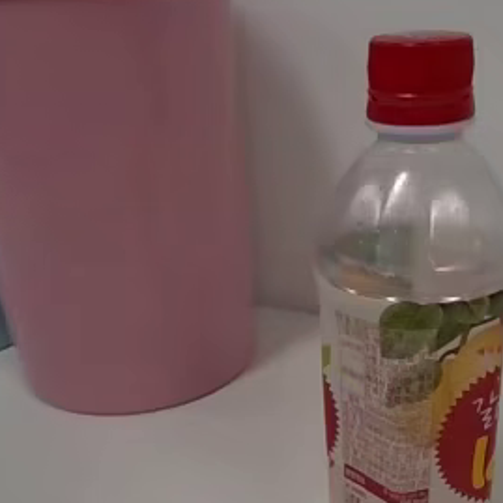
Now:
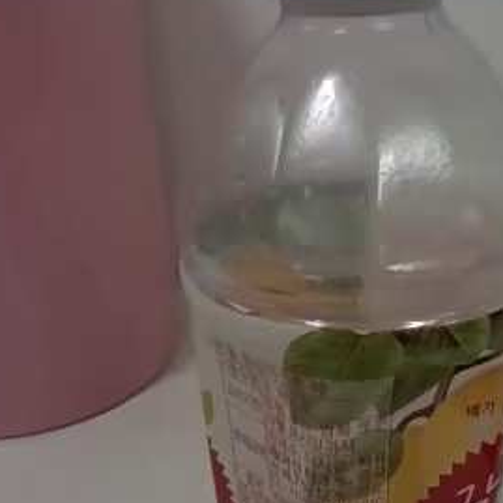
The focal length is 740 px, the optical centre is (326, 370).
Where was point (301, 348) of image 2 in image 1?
[390, 312]
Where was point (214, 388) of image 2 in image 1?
[332, 342]
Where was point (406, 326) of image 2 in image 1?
[445, 300]
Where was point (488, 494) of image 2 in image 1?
[491, 405]
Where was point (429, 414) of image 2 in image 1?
[456, 352]
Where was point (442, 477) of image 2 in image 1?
[463, 392]
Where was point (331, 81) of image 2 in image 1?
[406, 175]
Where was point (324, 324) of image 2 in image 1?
[401, 299]
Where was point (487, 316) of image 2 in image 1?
[487, 296]
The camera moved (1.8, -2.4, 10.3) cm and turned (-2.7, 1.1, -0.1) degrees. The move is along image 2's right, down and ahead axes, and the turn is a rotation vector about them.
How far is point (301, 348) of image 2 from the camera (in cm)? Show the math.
Match in image 1: (390, 312)
Lens distortion: small
With the camera's turn undone = (390, 312) rotated by (2.7, -1.1, 0.1) degrees = (376, 277)
Disparity in x = 376 - 301 = 75 px
Pixels from centre = 376 - 326 = 50 px
Depth = (focal length * move right - pixels from centre * move ahead) / disparity = (740 * 1.8 - 50 * 10.3) / 75 = (1332 - 515) / 75 = 817 / 75 = 10.9 cm
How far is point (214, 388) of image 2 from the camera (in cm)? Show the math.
Match in image 1: (332, 342)
Lens distortion: small
With the camera's turn undone = (332, 342) rotated by (2.7, -1.1, 0.1) degrees = (318, 307)
Disparity in x = 318 - 214 = 104 px
Pixels from centre = 318 - 326 = -8 px
Depth = (focal length * move right - pixels from centre * move ahead) / disparity = (740 * 1.8 - (-8) * 10.3) / 104 = (1332 - (-82.4)) / 104 = 1414.4 / 104 = 13.6 cm
